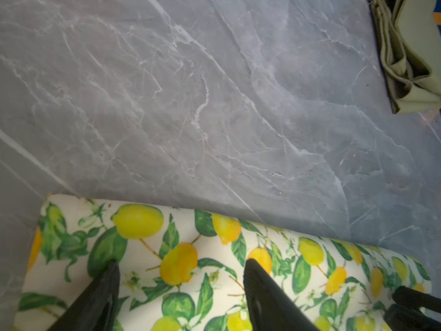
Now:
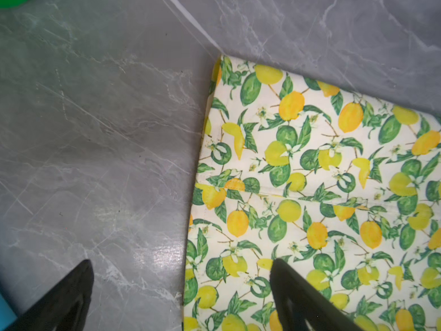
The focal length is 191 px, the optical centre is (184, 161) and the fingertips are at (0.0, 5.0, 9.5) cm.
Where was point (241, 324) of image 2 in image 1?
out of view
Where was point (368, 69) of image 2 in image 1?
[252, 176]
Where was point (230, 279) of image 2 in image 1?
out of view
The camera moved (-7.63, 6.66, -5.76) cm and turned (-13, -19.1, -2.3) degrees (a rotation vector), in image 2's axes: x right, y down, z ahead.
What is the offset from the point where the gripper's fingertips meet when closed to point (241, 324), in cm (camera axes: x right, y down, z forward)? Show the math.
Match in image 1: out of view, so can't triangulate
Depth by eye: about 18.9 cm
Right of the camera: about 5.7 cm
Down from the camera: about 15.1 cm
Offset = (right, down, depth) - fingertips = (5.7, 15.1, 18.9) - (0.0, 5.0, 9.5) = (5.7, 10.1, 9.4) cm
Would the fingertips close on that exact spot? no
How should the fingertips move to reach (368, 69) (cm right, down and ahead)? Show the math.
Match in image 1: (252, 176)
Lens distortion: small, but non-square pixels can throw off triangulation
Depth by eye: about 18.8 cm
Right of the camera: about 18.2 cm
Down from the camera: about -8.5 cm
Offset = (right, down, depth) - fingertips = (18.2, -8.5, 18.8) - (0.0, 5.0, 9.5) = (18.2, -13.5, 9.3) cm
Would the fingertips close on that exact spot? no
